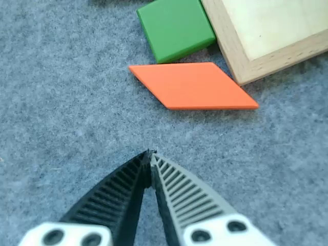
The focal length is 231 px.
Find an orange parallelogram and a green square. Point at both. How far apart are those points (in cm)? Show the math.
Orange parallelogram: at (195, 85), depth ≈ 12.5 cm
Green square: at (175, 28), depth ≈ 12.8 cm
Offset in the image plane ≈ 3.3 cm
Depth offset = 12.8 - 12.5 = 0.3 cm
Total distance = √(offset in the image plane² + depth offset²) = √(3.3² + 0.3²) = 3.3 cm
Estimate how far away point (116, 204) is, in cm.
9.2
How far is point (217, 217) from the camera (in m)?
0.08
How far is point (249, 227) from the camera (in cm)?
7.4
